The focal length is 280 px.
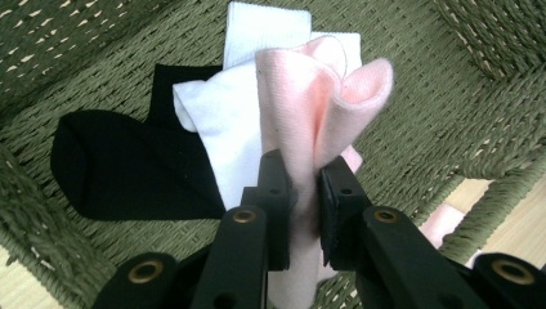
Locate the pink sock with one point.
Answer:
(322,102)

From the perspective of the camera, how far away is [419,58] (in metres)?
0.27

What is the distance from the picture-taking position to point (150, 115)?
0.695 feet

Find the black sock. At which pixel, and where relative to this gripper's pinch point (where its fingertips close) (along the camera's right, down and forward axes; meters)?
(121, 168), offset (-0.119, 0.002, 0.087)

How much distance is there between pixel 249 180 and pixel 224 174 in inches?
0.71

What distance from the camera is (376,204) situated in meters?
0.24

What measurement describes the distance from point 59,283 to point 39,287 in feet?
0.27

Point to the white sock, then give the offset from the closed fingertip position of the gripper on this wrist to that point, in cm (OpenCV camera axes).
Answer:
(219,121), offset (-4.9, -3.2, 9.1)

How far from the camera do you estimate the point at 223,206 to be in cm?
21.2

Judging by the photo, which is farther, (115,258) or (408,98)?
(408,98)

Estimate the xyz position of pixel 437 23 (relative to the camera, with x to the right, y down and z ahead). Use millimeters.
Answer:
(165, -132, 278)

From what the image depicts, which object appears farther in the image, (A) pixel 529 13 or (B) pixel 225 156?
(A) pixel 529 13

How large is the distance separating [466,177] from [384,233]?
6.48 inches

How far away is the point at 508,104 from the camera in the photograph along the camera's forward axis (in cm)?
22.5

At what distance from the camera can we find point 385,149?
257 mm

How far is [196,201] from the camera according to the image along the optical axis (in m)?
0.21

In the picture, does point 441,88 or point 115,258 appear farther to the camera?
point 441,88

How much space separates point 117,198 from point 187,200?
0.05 m

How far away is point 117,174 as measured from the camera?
20.1cm

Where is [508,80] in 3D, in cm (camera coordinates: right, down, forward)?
(22.1, -7.0, 26.1)
